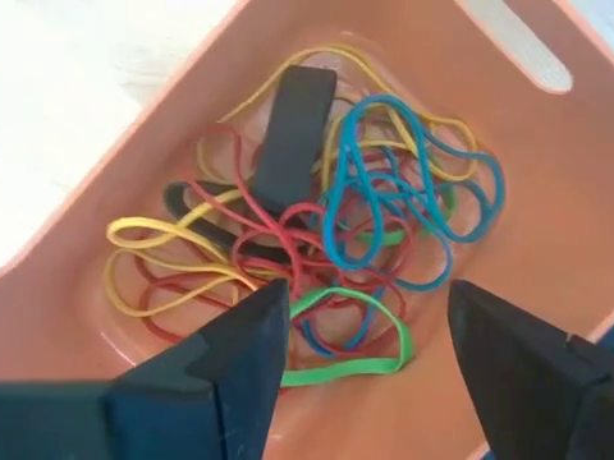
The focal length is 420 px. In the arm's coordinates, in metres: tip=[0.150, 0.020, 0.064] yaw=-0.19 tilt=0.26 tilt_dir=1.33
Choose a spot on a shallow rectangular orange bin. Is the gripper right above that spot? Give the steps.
Shallow rectangular orange bin: pixel (573, 254)
Where the gripper would land: (355, 261)
Error right in the picture ≈ 0.071 m
Error up in the picture ≈ 0.007 m
Picture right, in the arm's axes = (cos(yaw), sin(yaw)) = (cos(-0.19), sin(-0.19)) = (0.982, -0.189)
Picture up, in the arm's axes = (-sin(yaw), cos(yaw)) = (0.189, 0.982)
Move = error right * picture right + error up * picture up = 0.071 * (0.982, -0.189) + 0.007 * (0.189, 0.982) = (0.071, -0.007) m
Target = tip + move = (0.150, 0.020) + (0.071, -0.007) = (0.221, 0.013) m
Distance to move = sqrt(0.071^2 + (-0.007)^2) = 0.071 m
Lined up (within 0.02 m)? 0.071 >= 0.02, so no
